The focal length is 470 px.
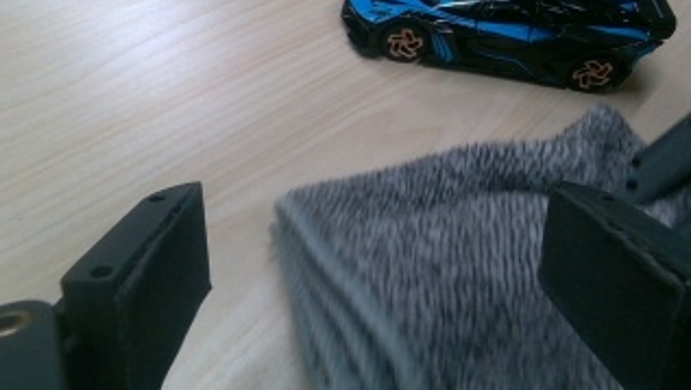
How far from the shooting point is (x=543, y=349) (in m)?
0.132

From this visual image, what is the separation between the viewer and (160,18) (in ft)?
0.765

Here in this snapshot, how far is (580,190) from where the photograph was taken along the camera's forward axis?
92 millimetres

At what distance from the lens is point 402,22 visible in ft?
0.706

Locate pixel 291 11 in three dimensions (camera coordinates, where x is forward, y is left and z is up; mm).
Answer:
(247, 29, 97)

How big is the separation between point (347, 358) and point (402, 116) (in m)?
0.113

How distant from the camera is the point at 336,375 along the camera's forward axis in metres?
0.133

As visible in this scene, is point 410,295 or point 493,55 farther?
point 493,55

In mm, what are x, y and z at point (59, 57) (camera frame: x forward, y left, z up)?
(210, 132, 63)

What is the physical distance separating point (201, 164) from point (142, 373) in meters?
0.123

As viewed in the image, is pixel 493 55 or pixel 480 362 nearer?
pixel 480 362

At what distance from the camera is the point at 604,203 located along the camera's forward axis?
0.086 m

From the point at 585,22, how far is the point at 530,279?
0.145 metres

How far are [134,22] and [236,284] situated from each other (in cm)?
15.4

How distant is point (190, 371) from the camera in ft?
0.456

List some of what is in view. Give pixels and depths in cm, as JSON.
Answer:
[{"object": "car", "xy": [508, 11], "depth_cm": 21.7}]

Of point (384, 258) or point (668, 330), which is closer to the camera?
point (668, 330)

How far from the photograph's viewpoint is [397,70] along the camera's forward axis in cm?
22.7
